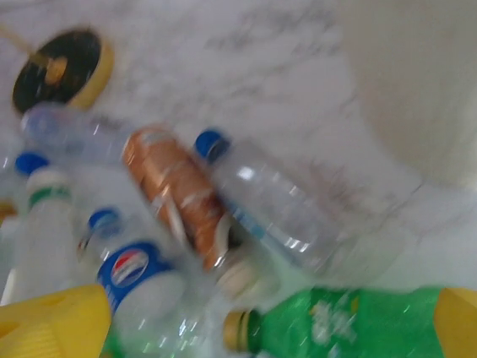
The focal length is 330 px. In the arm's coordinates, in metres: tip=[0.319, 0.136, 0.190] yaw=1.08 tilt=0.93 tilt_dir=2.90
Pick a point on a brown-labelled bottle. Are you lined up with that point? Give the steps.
Brown-labelled bottle: at (177, 194)
Going straight down, the gripper lands at: (334, 322)
Offset right in the picture ≈ -0.116 m
Offset up in the picture ≈ 0.094 m
Picture right, in the arm's axes = (cos(yaw), sin(yaw)) = (cos(1.08), sin(1.08)) = (0.471, 0.882)
Picture up, in the arm's axes = (-sin(yaw), cos(yaw)) = (-0.882, 0.471)
Move = offset right · picture right + offset up · picture up = -0.116 · (0.471, 0.882) + 0.094 · (-0.882, 0.471) = (-0.138, -0.058) m
Goal = tip + move = (0.319, 0.136) + (-0.138, -0.058) = (0.181, 0.078) m
Length of the move = √((-0.138)² + (-0.058)²) = 0.150 m
Lined up (within 0.02 m)? 0.150 ≥ 0.02, so no
